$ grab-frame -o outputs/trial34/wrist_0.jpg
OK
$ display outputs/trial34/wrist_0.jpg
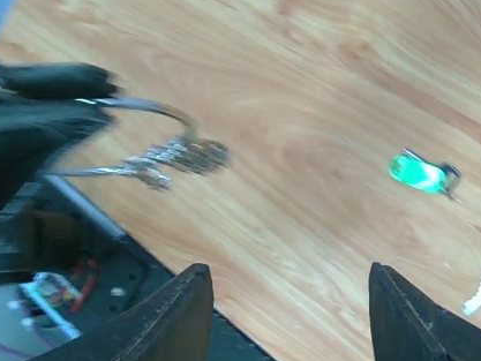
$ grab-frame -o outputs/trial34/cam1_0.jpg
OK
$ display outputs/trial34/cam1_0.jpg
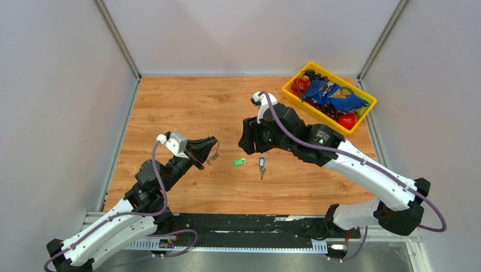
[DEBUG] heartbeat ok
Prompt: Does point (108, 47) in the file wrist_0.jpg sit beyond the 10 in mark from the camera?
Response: yes

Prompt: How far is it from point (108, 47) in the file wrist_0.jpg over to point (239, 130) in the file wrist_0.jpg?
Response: Around 8 in.

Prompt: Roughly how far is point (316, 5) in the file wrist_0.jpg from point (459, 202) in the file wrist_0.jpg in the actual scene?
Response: It comes to 9 in.

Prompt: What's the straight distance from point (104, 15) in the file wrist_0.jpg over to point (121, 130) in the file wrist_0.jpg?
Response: Approximately 5 in.

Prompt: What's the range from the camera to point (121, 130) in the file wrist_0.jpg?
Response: 22 in from the camera.

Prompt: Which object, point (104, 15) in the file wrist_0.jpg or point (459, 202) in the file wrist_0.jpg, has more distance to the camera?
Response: It's point (104, 15) in the file wrist_0.jpg.

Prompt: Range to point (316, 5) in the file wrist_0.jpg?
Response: 18 in, roughly.

